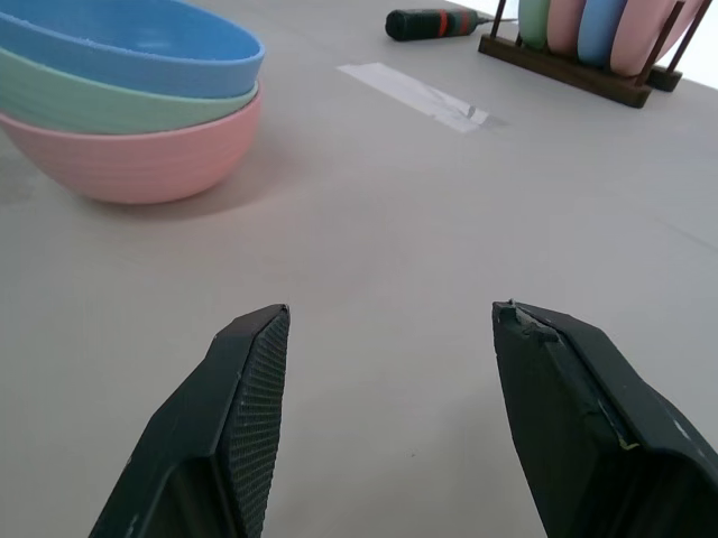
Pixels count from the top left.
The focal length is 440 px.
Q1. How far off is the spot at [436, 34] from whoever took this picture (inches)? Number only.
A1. 23.2

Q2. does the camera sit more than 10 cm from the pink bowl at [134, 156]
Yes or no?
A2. Yes

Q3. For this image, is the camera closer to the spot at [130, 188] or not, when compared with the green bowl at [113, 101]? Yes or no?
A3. No

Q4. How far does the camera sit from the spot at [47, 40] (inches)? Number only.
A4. 6.6

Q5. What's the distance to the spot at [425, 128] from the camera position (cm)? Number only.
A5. 37.3

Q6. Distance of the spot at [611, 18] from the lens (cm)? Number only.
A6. 45.2

